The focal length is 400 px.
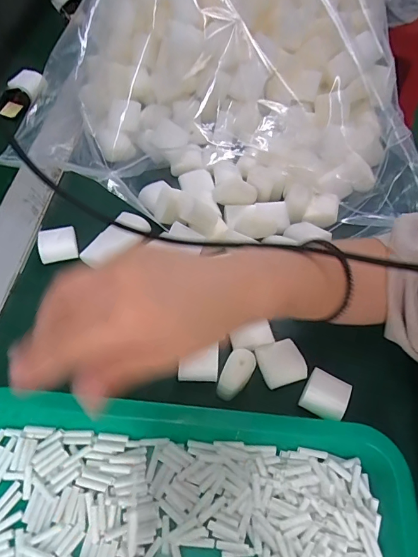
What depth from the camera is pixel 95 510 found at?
27.8 cm

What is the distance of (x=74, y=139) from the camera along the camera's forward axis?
1.470 ft

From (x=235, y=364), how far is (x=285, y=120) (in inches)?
10.48

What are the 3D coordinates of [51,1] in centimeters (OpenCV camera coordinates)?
(-25.0, -43.9, 63.5)

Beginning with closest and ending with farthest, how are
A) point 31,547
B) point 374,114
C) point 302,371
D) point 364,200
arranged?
point 31,547 < point 302,371 < point 364,200 < point 374,114

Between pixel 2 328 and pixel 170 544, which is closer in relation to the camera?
pixel 170 544

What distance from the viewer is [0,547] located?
0.266 m

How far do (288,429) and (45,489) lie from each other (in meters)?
0.178

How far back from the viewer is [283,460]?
0.302 metres

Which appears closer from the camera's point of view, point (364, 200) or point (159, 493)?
point (159, 493)

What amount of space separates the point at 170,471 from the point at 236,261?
0.534 feet

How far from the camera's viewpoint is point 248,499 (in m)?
0.281

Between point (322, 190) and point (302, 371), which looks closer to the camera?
point (302, 371)

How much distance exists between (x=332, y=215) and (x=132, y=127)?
0.829 feet

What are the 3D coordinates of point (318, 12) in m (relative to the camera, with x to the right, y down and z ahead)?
(0.131, -0.319, 0.480)

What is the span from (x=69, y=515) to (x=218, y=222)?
0.268 metres

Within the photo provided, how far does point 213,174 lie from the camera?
42.7 centimetres

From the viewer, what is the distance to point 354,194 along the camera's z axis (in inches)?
16.44

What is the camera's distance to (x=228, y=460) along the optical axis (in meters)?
0.296

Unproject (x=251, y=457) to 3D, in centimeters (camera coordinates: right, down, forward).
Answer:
(3.2, 13.3, 29.8)

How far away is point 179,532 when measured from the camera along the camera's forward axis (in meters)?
0.274

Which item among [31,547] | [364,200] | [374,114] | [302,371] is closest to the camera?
[31,547]

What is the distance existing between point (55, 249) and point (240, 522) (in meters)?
0.276
